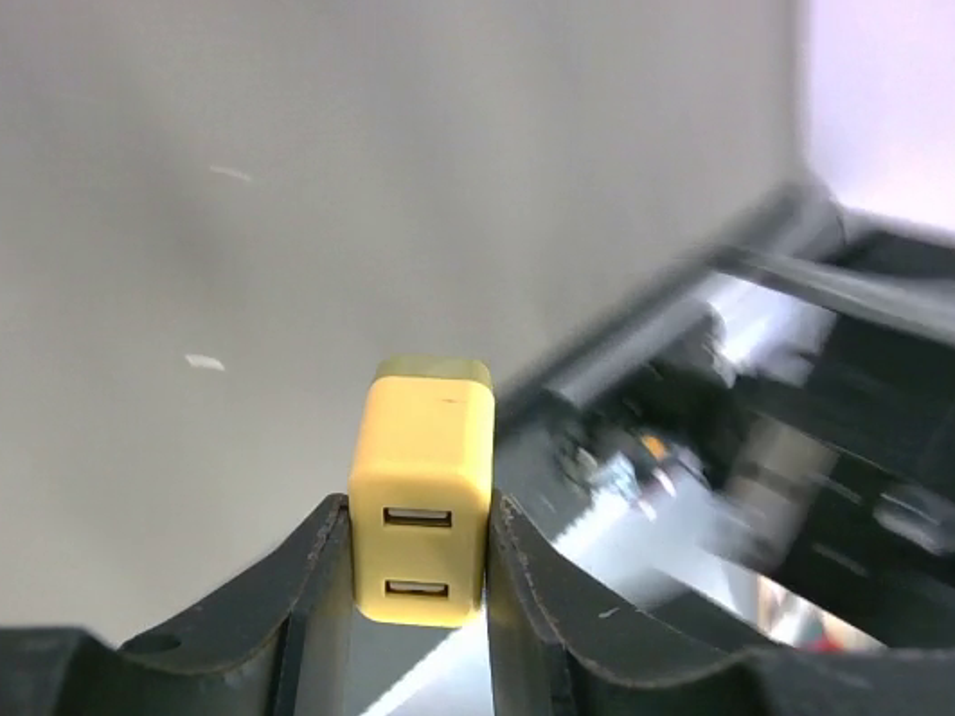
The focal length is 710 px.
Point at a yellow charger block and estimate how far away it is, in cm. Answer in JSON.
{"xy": [423, 463], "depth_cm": 12.6}
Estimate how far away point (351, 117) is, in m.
0.349
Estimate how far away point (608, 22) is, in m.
0.430
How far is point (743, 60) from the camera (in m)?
0.519
